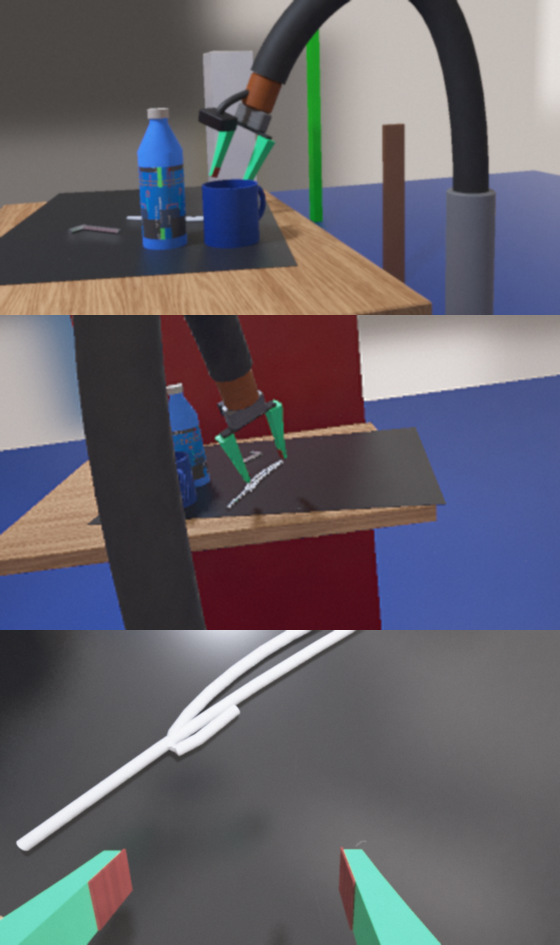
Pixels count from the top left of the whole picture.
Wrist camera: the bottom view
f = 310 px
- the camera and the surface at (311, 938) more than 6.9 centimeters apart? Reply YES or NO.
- YES
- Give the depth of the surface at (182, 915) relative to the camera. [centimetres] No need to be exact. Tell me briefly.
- Approximately 15 centimeters.
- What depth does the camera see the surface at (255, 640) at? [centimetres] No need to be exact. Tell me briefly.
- The camera is 16 centimeters from the surface at (255, 640).
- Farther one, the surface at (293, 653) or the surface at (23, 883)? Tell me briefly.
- That would be the surface at (293, 653).
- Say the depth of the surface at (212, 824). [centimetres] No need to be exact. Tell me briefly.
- Roughly 16 centimeters from the viewpoint.
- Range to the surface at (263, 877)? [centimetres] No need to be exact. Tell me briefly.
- It's roughly 16 centimeters from the lens.
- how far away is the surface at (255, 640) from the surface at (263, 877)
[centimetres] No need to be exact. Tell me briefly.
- Looks like 12 centimeters.
